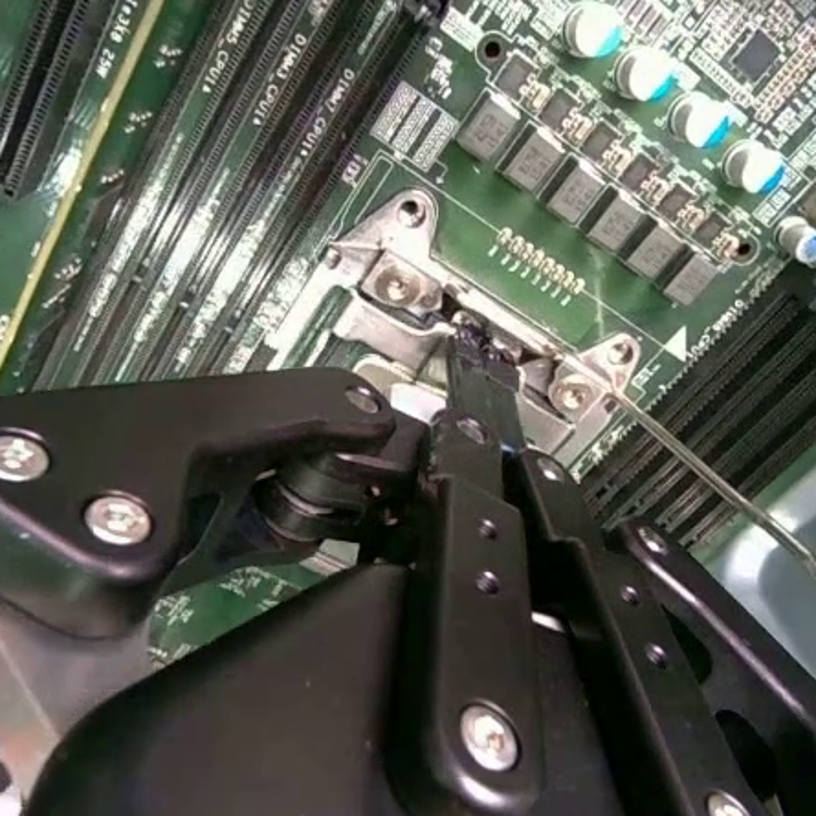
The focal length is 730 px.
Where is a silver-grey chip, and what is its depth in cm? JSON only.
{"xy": [483, 136], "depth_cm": 13.0}
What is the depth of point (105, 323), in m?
0.15
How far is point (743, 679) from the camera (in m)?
0.10
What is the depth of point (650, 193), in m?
0.14
